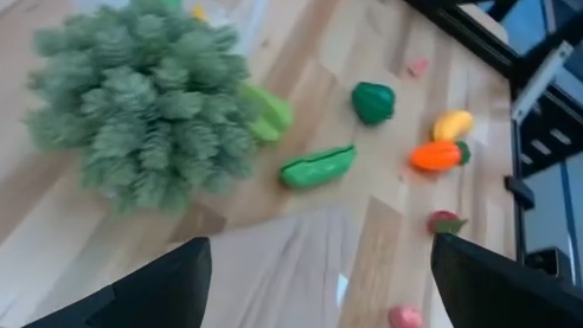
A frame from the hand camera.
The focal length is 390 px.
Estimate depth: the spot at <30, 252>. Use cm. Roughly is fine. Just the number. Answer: 26
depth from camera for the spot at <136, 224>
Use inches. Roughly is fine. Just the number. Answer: 12
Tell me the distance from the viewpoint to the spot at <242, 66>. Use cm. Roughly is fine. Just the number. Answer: 28
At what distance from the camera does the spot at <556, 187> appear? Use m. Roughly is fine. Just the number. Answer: 2.44
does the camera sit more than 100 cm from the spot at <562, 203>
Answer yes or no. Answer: yes
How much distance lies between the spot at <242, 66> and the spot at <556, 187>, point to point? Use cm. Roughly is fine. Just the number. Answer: 276
